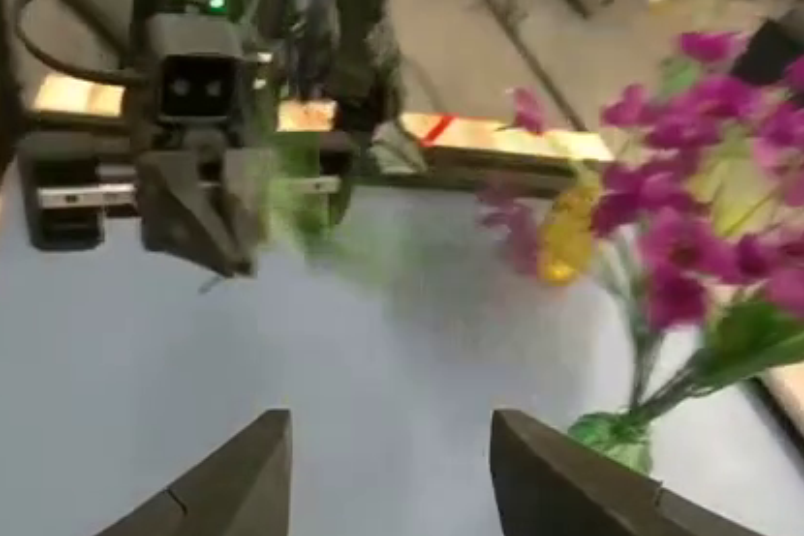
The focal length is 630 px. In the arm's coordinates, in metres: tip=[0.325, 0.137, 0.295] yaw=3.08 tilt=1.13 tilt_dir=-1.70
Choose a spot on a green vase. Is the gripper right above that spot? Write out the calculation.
Green vase: pixel (611, 434)
Spot straight below the gripper: below the image
Error right in the image: about 0.217 m
Error up in the image: about 0.201 m
Image right, in the arm's axes = (cos(yaw), sin(yaw)) = (cos(3.08), sin(3.08)) = (-0.998, 0.062)
Image up, in the arm's axes = (-sin(yaw), cos(yaw)) = (-0.062, -0.998)
Move = error right * image right + error up * image up = 0.217 * (-0.998, 0.062) + 0.201 * (-0.062, -0.998) = (-0.229, -0.187) m
Target = tip + move = (0.325, 0.137) + (-0.229, -0.187) = (0.096, -0.050) m
Length of the move = sqrt((-0.229)^2 + (-0.187)^2) = 0.296 m
Lined up (within 0.02 m)? 0.296 >= 0.02, so no
